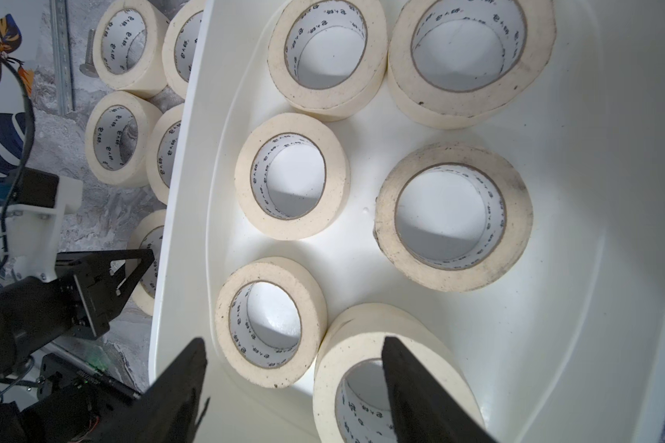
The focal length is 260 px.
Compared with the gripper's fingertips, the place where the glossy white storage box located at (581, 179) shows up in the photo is higher.
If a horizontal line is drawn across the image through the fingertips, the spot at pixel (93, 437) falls below it.
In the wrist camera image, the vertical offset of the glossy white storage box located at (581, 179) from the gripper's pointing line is 15mm up.
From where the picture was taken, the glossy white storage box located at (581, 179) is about 201mm away.
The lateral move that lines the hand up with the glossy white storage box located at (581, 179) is 219mm right.
